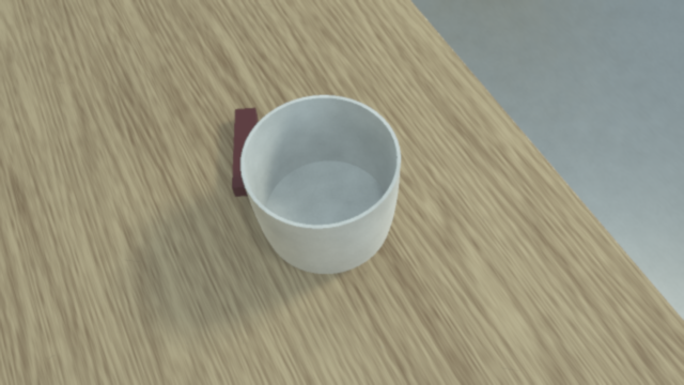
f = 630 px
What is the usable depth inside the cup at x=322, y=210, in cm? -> 6.6
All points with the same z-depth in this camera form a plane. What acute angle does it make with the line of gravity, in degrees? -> 59
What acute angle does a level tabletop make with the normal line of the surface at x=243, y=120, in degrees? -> 90
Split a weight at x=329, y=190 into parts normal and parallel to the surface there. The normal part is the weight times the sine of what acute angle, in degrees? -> 90
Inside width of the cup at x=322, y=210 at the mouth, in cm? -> 9.0
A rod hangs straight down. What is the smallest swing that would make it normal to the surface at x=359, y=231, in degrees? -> 89
